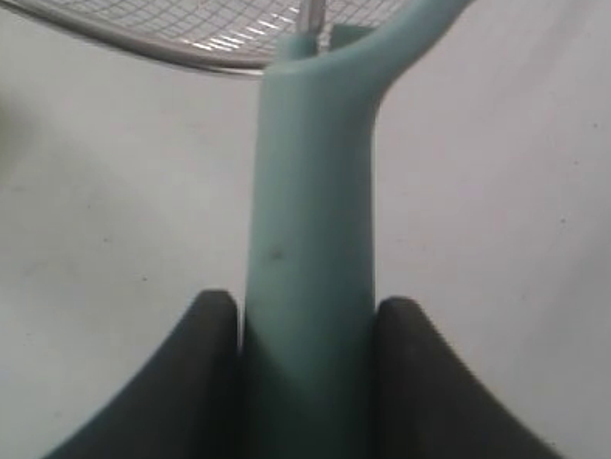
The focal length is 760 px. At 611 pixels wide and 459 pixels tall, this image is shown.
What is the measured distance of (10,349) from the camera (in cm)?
27.0

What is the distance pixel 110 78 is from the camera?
27.2 cm

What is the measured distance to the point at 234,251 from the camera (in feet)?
0.900

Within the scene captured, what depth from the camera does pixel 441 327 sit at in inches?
10.99

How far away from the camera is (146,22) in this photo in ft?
0.890

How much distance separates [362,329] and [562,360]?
0.624 ft

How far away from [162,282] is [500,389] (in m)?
0.126

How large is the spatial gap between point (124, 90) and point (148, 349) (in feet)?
0.302

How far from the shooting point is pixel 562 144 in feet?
0.919

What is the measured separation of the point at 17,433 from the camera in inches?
10.66

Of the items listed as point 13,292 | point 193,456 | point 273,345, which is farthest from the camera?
point 13,292

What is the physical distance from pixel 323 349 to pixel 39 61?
0.665 feet

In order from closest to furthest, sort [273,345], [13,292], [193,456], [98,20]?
[193,456] < [273,345] < [98,20] < [13,292]

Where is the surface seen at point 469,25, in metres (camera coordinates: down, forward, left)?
(-0.076, 0.278, -0.061)

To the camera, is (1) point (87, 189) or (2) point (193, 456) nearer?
(2) point (193, 456)

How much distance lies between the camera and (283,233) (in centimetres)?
11.3

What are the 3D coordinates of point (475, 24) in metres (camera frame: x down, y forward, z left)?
(-0.076, 0.278, -0.063)

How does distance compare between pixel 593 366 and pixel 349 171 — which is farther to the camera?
pixel 593 366

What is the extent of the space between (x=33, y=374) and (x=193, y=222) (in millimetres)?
74

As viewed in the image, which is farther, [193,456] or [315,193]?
[315,193]

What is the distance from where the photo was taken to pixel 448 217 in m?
0.279

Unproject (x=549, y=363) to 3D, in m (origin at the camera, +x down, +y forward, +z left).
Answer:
(0.047, 0.281, -0.087)

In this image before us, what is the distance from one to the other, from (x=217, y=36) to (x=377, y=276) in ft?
0.337
